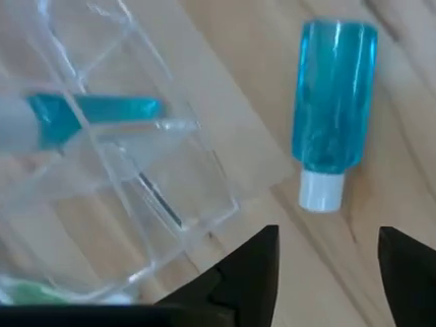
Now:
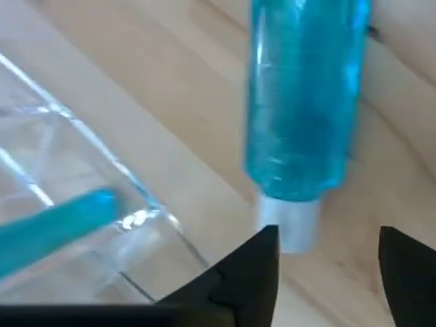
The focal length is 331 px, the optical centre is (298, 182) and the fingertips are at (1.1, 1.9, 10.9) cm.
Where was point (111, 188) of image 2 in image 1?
[158, 96]
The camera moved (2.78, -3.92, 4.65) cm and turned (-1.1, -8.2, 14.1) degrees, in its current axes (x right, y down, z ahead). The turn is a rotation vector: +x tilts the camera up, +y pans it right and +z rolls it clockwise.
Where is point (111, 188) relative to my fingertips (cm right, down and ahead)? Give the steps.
Same point in image 1: (158, 96)
Lens distortion: small
With the camera's turn undone = (158, 96) rotated by (1.1, 8.2, -14.1) degrees = (194, 123)
Shift in x = 194 - 111 = 83 px
Pixels from centre = 194 - 298 = -104 px
Depth = (focal length · move right - pixels from centre · move ahead) / shift = (331 · 2.78 - (-104) · 4.65) / 83 = (920.18 - (-483.6)) / 83 = 1403.78 / 83 = 16.9 cm
Right of the camera = (x - centre x) · depth / focal length = (111 - 298) · 16.9 / 331 = -9.5 cm
Down from the camera = (y - centre y) · depth / focal length = (188 - 182) · 16.9 / 331 = 0.3 cm
From the fingertips = (right, down, depth) - fingertips = (-9.5, 0.3, 16.9) - (1.1, 1.9, 10.9) = (-10.6, -1.6, 6.0) cm
Between the fingers? no
